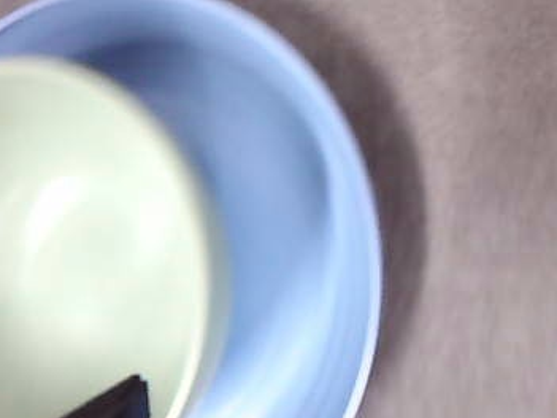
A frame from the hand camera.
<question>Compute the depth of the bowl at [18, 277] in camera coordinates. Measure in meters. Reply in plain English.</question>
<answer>0.29 meters or so.</answer>
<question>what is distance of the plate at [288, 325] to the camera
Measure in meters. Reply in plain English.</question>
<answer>About 0.24 meters from the camera.</answer>
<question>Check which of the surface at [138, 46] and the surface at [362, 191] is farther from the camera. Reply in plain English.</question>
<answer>The farther one is the surface at [138, 46].</answer>
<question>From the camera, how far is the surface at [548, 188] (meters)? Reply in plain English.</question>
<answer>I'd estimate 0.22 meters.</answer>
